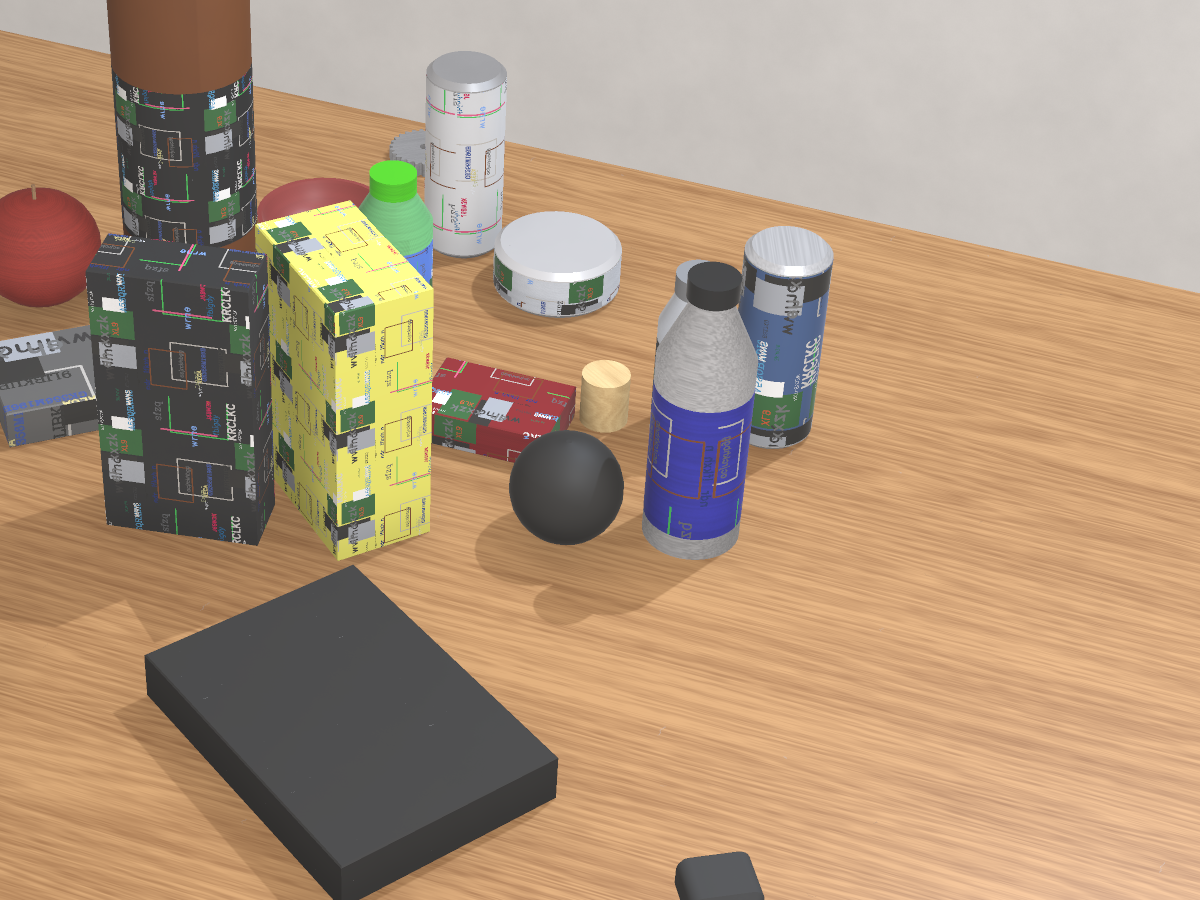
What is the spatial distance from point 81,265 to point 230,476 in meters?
0.255

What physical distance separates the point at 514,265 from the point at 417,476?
0.819 ft

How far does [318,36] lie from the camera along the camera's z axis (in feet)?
6.574

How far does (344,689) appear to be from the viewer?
1.292 metres

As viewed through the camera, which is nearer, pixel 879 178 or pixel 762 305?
pixel 762 305

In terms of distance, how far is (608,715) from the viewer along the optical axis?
52.38 inches

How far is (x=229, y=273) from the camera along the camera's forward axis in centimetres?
133.5

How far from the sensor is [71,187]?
1.730 meters

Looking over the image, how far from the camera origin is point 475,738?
126.8 centimetres

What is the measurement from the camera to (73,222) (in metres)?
1.576

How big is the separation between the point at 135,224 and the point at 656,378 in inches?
16.08

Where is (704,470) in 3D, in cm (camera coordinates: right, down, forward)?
(5.9, 1.2, 140.0)

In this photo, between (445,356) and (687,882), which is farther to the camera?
(445,356)

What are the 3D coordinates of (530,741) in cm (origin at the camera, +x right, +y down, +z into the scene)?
(-3.6, 14.9, 126.8)

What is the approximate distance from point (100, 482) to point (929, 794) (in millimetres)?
525

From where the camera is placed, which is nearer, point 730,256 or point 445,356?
point 445,356

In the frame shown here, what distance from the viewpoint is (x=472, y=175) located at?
1.641 metres
